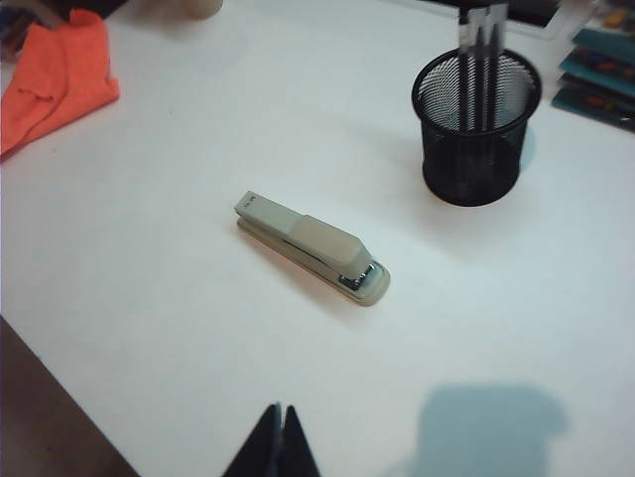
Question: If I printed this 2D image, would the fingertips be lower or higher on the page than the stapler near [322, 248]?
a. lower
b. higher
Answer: a.

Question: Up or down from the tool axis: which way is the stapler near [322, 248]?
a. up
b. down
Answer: b.

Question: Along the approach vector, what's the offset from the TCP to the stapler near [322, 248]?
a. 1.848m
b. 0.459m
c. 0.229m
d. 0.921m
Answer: c.

